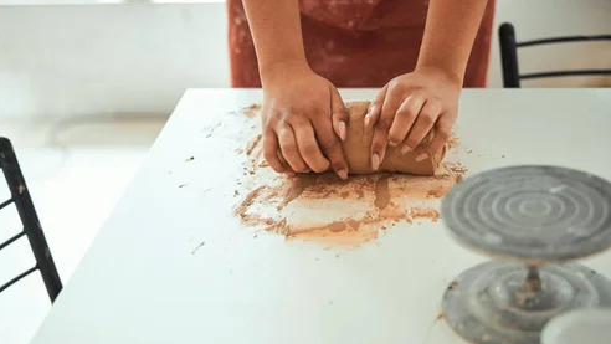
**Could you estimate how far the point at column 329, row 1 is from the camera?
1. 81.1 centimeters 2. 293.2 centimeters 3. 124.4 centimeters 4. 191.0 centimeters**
4. 191.0 centimeters

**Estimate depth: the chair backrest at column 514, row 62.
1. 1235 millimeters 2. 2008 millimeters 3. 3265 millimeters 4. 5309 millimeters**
2. 2008 millimeters

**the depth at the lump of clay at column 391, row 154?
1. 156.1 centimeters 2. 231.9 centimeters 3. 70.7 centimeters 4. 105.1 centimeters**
1. 156.1 centimeters

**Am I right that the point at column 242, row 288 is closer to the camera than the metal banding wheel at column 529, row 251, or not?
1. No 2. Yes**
1. No

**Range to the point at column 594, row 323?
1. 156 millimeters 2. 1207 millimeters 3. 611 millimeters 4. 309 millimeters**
2. 1207 millimeters

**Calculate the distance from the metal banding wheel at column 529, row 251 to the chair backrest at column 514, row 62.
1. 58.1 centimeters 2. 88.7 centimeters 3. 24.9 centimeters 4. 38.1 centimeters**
2. 88.7 centimeters

